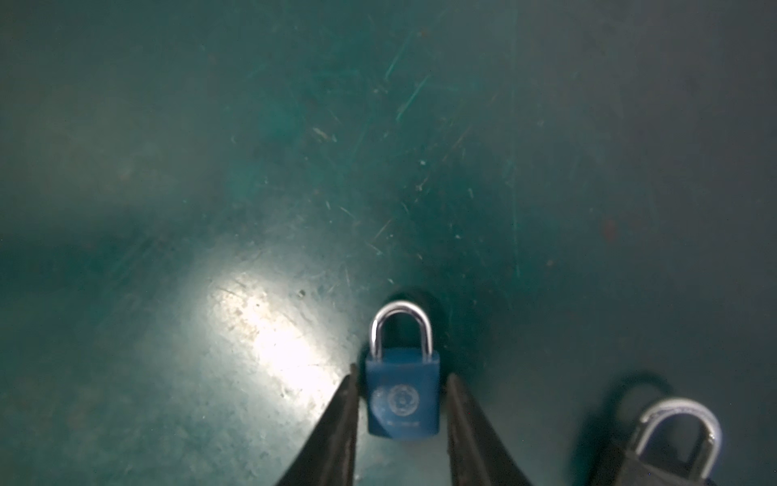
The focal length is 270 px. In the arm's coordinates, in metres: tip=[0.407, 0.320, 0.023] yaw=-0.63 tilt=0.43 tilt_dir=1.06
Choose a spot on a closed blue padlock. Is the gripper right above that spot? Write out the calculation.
Closed blue padlock: at (401, 399)
Where the gripper would land: (399, 390)
Gap right in the image ≈ 0.001 m
Gap up in the image ≈ -0.001 m
Image right, in the arm's axes = (cos(yaw), sin(yaw)) = (cos(-0.63), sin(-0.63)) = (0.808, -0.589)
Image up, in the arm's axes = (-sin(yaw), cos(yaw)) = (0.589, 0.808)
Move = gap right * image right + gap up * image up = 0.001 * (0.808, -0.589) + (-0.001) * (0.589, 0.808) = (0.000, -0.001) m
Target = tip + move = (0.407, 0.320) + (0.000, -0.001) = (0.407, 0.319) m
Distance to move = sqrt(0.000^2 + (-0.001)^2) = 0.001 m
Lined up (within 0.02 m)? 0.001 < 0.02, so yes
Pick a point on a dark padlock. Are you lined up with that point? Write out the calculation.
Dark padlock: at (656, 458)
Where the gripper would land: (399, 390)
Gap right in the image ≈ 0.089 m
Gap up in the image ≈ -0.024 m
Image right, in the arm's axes = (cos(yaw), sin(yaw)) = (cos(-0.63), sin(-0.63)) = (0.808, -0.589)
Image up, in the arm's axes = (-sin(yaw), cos(yaw)) = (0.589, 0.808)
Move = gap right * image right + gap up * image up = 0.089 * (0.808, -0.589) + (-0.024) * (0.589, 0.808) = (0.058, -0.072) m
Target = tip + move = (0.407, 0.320) + (0.058, -0.072) = (0.465, 0.248) m
Distance to move = sqrt(0.058^2 + (-0.072)^2) = 0.092 m
Lined up (within 0.02 m)? 0.092 >= 0.02, so no
